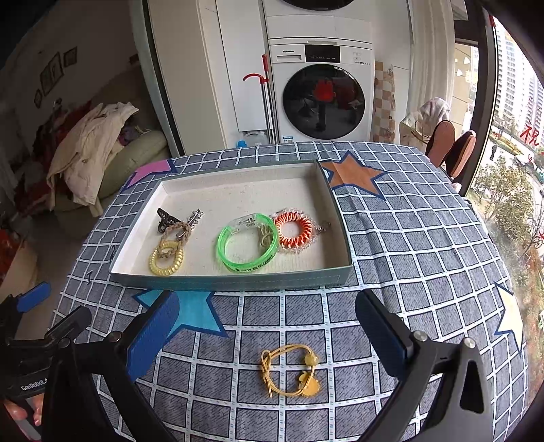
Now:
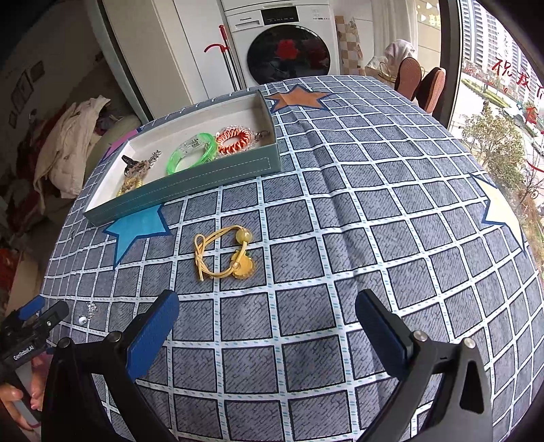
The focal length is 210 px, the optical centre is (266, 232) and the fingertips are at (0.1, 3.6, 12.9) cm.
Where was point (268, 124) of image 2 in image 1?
[331, 216]
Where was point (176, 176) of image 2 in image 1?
[235, 277]
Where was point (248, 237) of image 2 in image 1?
[316, 361]
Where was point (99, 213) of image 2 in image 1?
[130, 280]
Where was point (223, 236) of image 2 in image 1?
[288, 353]
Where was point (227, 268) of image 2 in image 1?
[296, 389]
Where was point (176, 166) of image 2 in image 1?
[225, 244]
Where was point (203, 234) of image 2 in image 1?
[268, 348]
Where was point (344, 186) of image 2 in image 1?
[399, 310]
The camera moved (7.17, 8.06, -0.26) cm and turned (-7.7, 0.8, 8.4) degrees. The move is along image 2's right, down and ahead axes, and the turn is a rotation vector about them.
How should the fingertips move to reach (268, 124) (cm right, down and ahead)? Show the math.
Same point in image 1: (331, 216)
Lens distortion: small
Corrected for the turn = (331, 216) rotated by (7.7, -0.8, -8.4) degrees = (324, 178)
Parallax in x = 324 − 268 = 56 px
Pixels from centre = 324 − 266 = 58 px
Depth = (focal length × move right − pixels from centre × move ahead) / parallax = (210 × 7.17 − 58 × (-0.26)) / 56 = (1505.7 − (-15.08)) / 56 = 1520.78 / 56 = 27.2 cm
Right of the camera ≈ 0.3 cm
Down from the camera ≈ -15.3 cm
Offset = (right, down, depth) − fingertips = (0.3, -15.3, 27.2) − (0.1, 3.6, 12.9) = (0.2, -18.9, 14.3) cm
Between the fingers? no
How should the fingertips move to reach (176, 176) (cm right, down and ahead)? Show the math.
Same point in image 1: (235, 277)
Lens distortion: too large to triangulate
Depth ≈ 20.4 cm
Right of the camera ≈ -9.6 cm
Down from the camera ≈ -6.0 cm
Offset = (right, down, depth) − fingertips = (-9.6, -6.0, 20.4) − (0.1, 3.6, 12.9) = (-9.7, -9.6, 7.5) cm
Between the fingers? no
